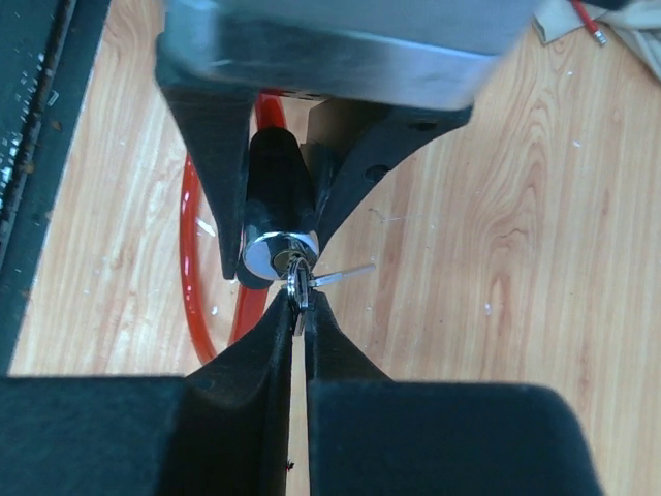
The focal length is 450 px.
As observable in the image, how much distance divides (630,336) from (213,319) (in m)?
0.345

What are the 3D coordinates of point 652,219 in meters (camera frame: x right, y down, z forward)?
(0.280, -0.025, 0.389)

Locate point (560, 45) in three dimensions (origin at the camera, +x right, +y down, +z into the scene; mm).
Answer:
(205, -180, 396)

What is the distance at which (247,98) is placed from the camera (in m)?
0.098

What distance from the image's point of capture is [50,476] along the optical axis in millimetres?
30

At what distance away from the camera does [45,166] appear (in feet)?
1.129

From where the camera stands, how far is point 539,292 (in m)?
0.371

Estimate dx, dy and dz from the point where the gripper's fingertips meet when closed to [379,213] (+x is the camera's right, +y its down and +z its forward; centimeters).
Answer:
(4.9, -4.7, 21.4)

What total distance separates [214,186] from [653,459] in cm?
42.3

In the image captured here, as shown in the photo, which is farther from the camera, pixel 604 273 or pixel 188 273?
pixel 604 273

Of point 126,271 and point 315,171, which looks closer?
point 315,171

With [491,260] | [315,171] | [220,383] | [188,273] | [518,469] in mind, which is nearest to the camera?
[518,469]

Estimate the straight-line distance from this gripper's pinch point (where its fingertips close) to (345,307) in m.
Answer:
0.206

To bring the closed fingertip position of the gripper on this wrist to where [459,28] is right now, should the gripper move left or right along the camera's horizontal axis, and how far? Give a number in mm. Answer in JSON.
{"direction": "right", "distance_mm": 23}

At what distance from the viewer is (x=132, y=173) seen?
1.131 ft

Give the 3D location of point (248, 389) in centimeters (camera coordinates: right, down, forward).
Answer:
(-1.3, 2.2, 7.1)

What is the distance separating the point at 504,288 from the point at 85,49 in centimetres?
39.5

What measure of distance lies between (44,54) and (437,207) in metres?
0.341

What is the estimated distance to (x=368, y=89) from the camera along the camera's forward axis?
0.056m

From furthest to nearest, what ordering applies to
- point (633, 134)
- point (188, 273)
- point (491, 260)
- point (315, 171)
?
point (633, 134)
point (491, 260)
point (188, 273)
point (315, 171)

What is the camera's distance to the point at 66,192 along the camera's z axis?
337mm

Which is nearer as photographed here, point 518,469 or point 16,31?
point 518,469

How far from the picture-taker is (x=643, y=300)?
1.247 feet

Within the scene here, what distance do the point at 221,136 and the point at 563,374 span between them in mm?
357

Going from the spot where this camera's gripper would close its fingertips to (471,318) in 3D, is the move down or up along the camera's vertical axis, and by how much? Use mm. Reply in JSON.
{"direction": "down", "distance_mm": 39}

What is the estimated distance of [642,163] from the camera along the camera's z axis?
1.290 ft

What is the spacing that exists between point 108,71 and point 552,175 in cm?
37.8
